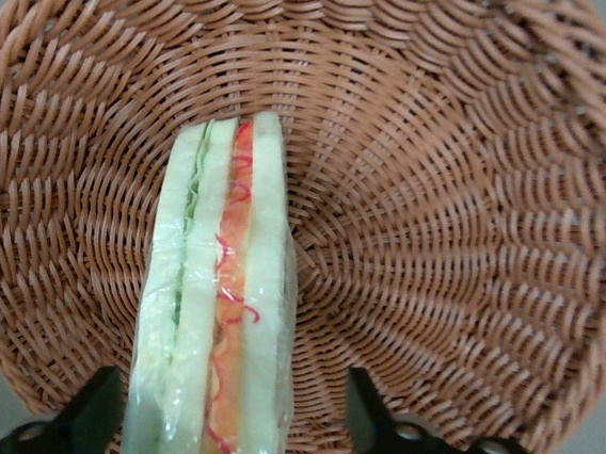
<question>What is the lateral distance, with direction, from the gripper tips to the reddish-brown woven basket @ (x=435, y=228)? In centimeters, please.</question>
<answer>right: 9.3</answer>
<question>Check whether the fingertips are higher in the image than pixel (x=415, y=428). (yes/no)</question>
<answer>Yes</answer>
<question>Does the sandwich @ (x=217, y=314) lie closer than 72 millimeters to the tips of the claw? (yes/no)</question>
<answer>Yes</answer>
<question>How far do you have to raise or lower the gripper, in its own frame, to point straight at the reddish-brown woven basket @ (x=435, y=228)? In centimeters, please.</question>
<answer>up: 5.3</answer>
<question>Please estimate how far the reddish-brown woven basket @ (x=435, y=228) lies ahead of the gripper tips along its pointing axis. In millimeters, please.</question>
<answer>44</answer>
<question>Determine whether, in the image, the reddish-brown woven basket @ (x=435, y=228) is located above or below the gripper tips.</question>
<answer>Above</answer>
